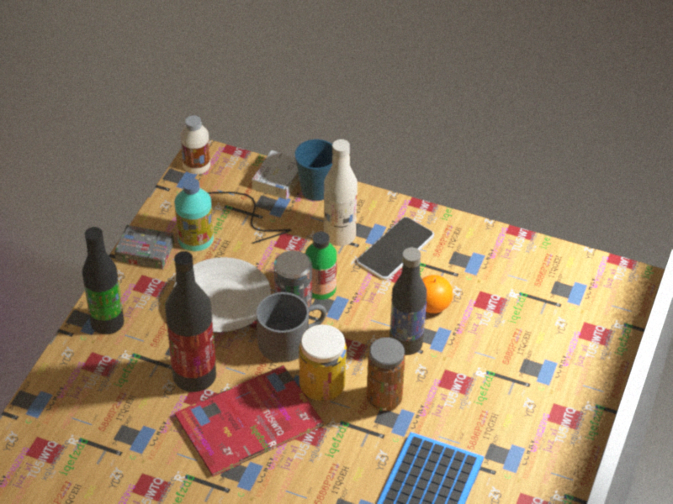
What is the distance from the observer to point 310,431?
256.6 cm

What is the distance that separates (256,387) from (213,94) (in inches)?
65.22

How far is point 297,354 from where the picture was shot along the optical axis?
104.85 inches

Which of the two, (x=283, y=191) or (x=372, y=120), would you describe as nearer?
(x=283, y=191)

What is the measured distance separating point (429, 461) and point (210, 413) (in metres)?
0.378

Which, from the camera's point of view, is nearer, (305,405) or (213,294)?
(305,405)

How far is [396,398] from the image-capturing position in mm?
2577

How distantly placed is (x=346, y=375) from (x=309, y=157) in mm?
491

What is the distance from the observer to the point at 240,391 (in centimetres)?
261.0

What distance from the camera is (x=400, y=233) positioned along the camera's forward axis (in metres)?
2.866

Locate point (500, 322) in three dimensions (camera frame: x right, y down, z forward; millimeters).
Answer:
(294, 127, 2732)

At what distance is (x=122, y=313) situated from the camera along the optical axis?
106.36 inches

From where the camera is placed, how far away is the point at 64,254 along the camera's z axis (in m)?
3.722

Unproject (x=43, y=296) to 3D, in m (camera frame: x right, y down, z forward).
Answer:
(-0.697, 0.107, 3.630)

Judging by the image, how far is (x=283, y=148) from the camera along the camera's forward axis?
156.88 inches

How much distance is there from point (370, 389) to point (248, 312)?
0.973 feet

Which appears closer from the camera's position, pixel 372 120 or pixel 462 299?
pixel 462 299
